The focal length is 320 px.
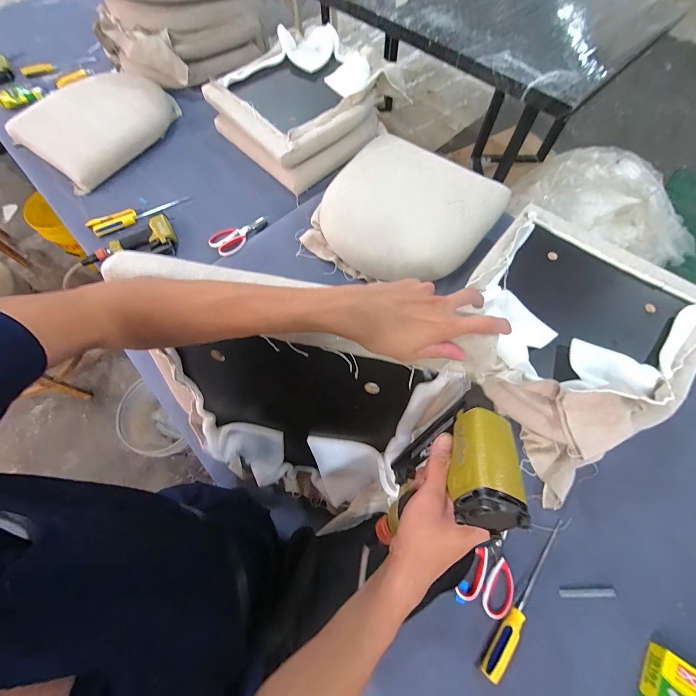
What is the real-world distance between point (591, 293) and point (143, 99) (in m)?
1.551

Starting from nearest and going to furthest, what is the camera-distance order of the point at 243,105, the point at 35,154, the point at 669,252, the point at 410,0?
the point at 243,105 → the point at 35,154 → the point at 410,0 → the point at 669,252

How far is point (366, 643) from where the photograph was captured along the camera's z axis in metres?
0.263

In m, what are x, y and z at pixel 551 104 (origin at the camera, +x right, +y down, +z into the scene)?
(0.778, -0.930, 1.226)

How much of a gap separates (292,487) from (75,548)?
45.7 centimetres

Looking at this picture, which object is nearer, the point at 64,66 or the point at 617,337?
the point at 617,337

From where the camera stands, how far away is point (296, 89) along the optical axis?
3.517 ft

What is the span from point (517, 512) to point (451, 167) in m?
0.987

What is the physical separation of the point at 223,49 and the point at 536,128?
1.755 meters

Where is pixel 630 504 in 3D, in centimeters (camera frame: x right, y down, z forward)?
(61.7, 34.1, 70.1)

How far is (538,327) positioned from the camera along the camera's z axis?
63.0cm

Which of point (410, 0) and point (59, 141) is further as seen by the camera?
point (410, 0)

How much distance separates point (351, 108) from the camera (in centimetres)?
93.5

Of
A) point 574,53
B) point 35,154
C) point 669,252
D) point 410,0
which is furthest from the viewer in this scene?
point 669,252

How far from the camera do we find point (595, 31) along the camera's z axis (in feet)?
4.430

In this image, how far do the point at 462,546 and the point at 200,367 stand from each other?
21.05 inches

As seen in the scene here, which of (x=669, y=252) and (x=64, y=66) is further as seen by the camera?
(x=669, y=252)

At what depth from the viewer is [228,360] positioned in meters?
0.642

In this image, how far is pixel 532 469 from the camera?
0.679 m

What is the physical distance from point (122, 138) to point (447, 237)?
1272 millimetres

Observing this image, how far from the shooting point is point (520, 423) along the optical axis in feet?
2.268

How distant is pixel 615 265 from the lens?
0.730 metres

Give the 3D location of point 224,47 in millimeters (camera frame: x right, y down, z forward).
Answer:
(-480, -1168, 1247)
